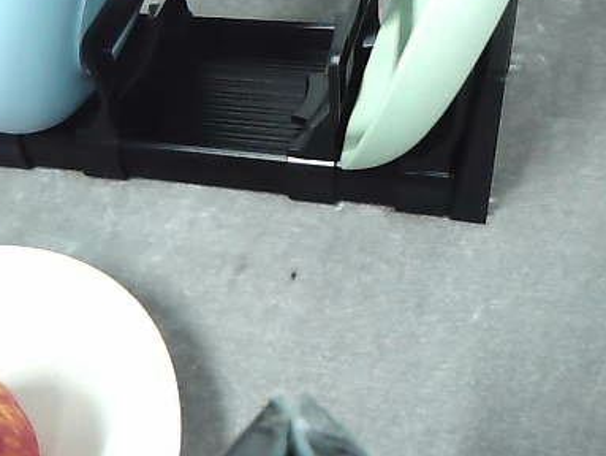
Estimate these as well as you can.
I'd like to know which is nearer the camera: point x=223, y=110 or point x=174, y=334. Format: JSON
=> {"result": "point x=174, y=334"}
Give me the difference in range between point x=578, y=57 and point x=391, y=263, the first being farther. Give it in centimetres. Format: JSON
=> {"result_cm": 7.2}
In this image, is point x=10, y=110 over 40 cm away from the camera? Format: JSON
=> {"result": false}
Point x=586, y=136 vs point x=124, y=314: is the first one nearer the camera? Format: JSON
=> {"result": false}
